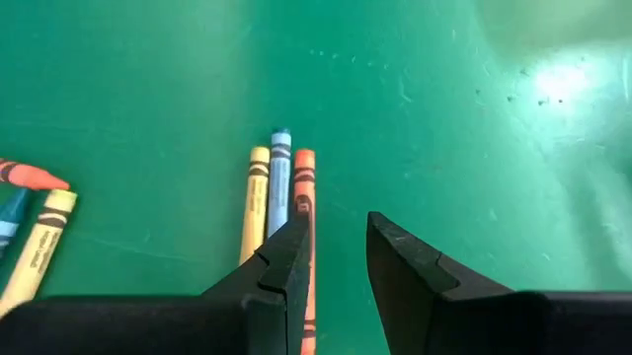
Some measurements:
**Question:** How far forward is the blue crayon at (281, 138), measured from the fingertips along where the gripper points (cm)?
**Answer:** 4.0cm in the pointing direction.

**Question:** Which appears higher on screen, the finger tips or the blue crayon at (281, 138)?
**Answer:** The blue crayon at (281, 138) is higher in the photo.

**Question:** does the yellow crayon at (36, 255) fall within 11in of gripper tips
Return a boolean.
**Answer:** true

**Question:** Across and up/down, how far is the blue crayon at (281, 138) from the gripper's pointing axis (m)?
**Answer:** Move 0.025m left and 0.022m up.

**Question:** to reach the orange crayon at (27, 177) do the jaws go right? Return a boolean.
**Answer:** false

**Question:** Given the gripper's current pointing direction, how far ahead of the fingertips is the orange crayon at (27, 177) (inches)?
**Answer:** The orange crayon at (27, 177) is 0.7in ahead.

